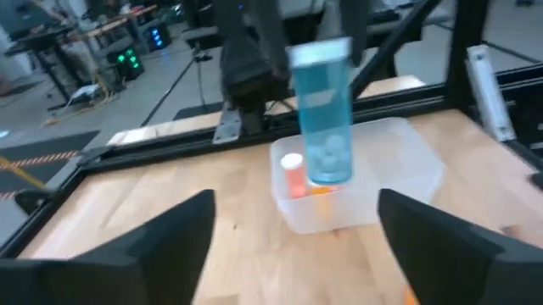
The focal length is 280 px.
**If detections are sorted by top-left-origin y in ascending order, which comes first, the slim bottle at (319, 58) or the round white cap at (293, 159)?**
the slim bottle

**If a depth cutoff kept only the closer of the slim bottle at (319, 58) and the round white cap at (293, 159), would the slim bottle at (319, 58) be cut out?**
no

**After turning the picture upside down, would the slim bottle at (319, 58) end up nearer the top edge than the round white cap at (293, 159)?**
no

